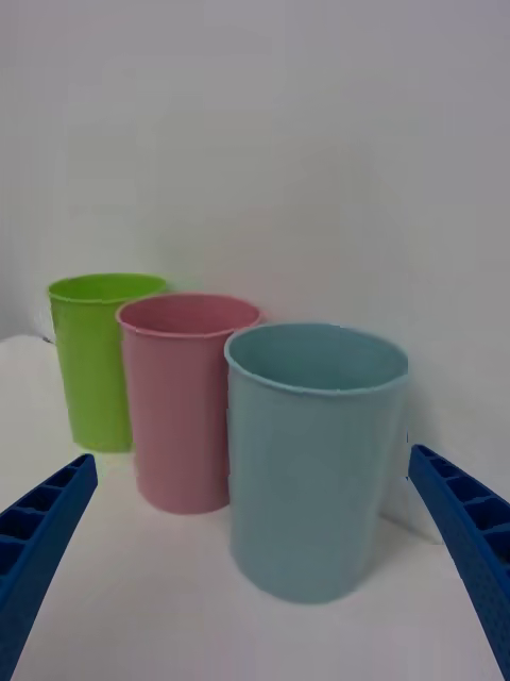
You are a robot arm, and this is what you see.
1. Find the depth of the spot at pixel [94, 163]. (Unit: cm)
around 65.9cm
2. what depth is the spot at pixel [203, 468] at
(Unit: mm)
around 464mm
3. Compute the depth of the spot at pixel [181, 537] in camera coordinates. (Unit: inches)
around 17.8in
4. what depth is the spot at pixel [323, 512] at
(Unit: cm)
around 34.9cm
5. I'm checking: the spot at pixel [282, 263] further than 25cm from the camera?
yes
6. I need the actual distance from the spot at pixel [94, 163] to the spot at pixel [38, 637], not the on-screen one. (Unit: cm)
around 62.2cm
